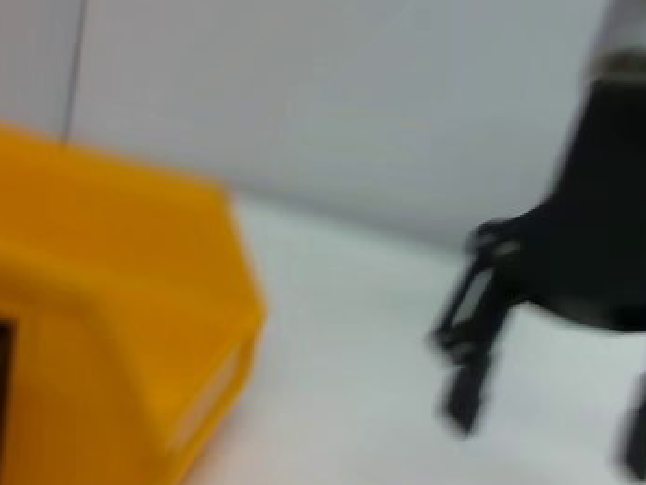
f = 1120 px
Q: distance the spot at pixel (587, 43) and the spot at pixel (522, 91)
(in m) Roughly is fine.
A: Around 0.06 metres, point to point.
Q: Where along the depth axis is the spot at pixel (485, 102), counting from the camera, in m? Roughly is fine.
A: Its depth is about 0.85 metres.
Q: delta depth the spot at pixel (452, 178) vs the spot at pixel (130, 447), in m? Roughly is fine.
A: 0.43 metres behind.
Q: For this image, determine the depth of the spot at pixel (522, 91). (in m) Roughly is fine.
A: The spot at pixel (522, 91) sits about 0.84 metres away.
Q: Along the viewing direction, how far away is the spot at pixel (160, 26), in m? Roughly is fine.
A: I'd say 0.86 metres.
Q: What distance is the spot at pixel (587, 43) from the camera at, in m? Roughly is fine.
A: 0.82 metres, roughly.
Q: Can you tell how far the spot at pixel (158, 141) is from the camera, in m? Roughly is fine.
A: About 0.90 metres.
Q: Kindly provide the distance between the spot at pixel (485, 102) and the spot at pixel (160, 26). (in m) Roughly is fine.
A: approx 0.26 metres
